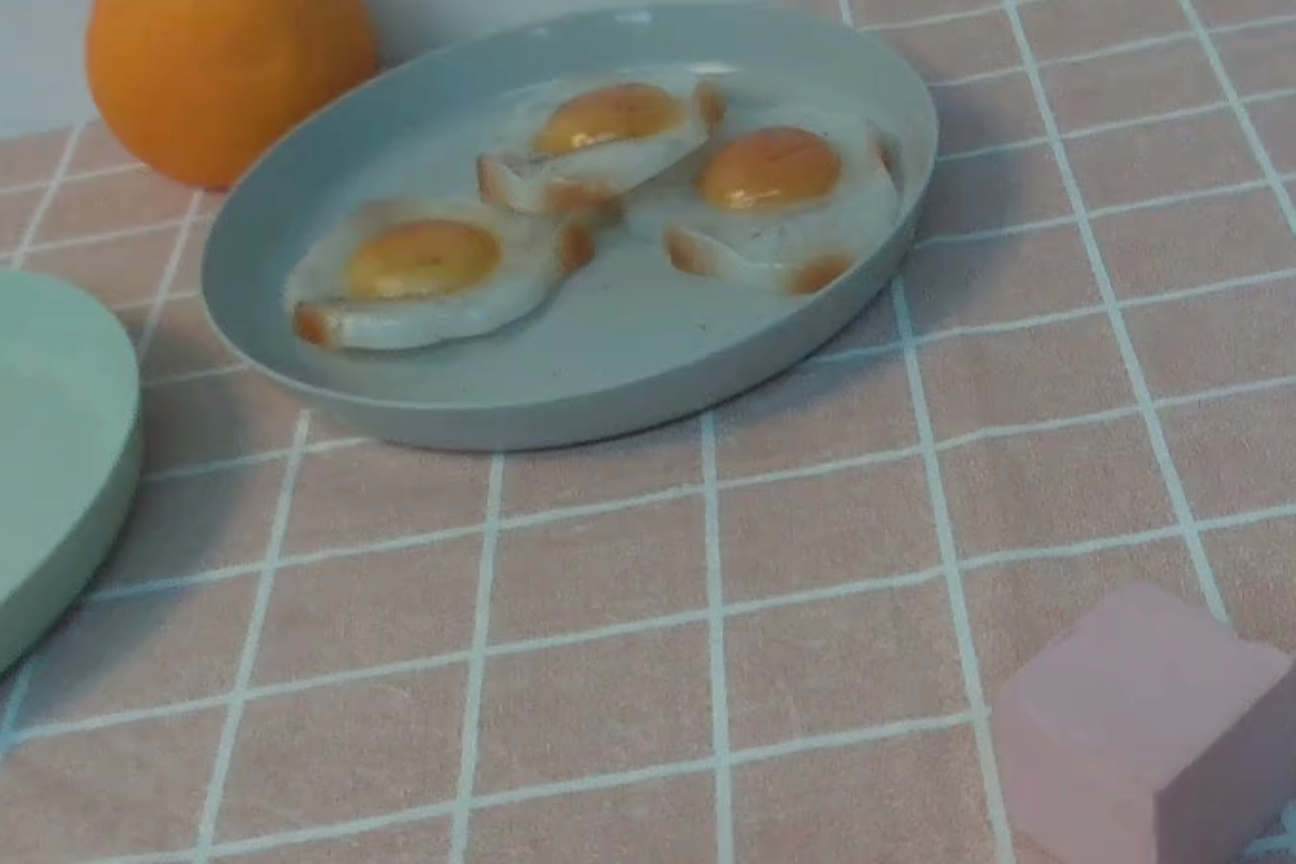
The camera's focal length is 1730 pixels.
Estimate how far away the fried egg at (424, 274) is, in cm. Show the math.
True size ≈ 7.4 cm
Edge pixels: (291, 274), (568, 274)
Size in the image = 568 − 291 = 277 px
Distance from the camera = focal length × true size / size in the image = 1730 × 7.4 / 277 = 46.2 cm
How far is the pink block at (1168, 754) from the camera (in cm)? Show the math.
True size ≈ 4.8 cm
Edge pixels: (1034, 657), (1266, 826)
Size in the image = √((1266 − 1034)² + (826 − 657)²) = 287 px
Distance from the camera = focal length × true size / size in the image = 1730 × 4.8 / 287 = 28.9 cm
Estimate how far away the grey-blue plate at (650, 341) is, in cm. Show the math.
True size ≈ 18.6 cm
Edge pixels: (213, 318), (937, 142)
Size in the image = √((937 − 213)² + (318 − 142)²) = 745 px
Distance from the camera = focal length × true size / size in the image = 1730 × 18.6 / 745 = 43.2 cm
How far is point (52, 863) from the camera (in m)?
0.33
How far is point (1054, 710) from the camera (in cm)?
26.9
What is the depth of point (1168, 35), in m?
0.49
